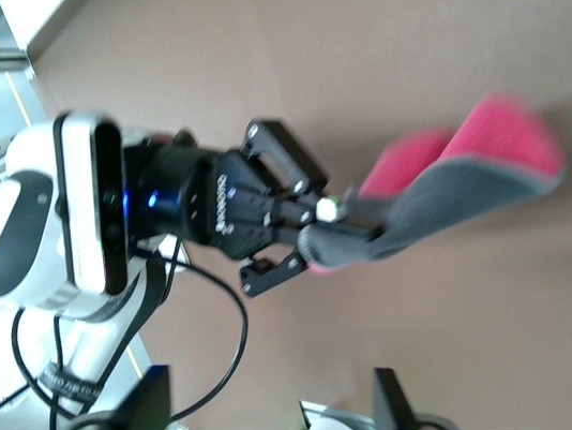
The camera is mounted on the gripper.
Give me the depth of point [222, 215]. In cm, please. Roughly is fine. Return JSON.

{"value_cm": 29}

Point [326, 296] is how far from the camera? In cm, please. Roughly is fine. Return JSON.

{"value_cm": 70}

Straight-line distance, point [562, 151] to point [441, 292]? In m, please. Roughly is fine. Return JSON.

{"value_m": 0.23}

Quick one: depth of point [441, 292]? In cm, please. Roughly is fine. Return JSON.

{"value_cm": 56}

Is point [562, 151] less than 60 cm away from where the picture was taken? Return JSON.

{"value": true}

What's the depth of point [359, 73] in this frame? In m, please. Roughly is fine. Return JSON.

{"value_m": 0.54}

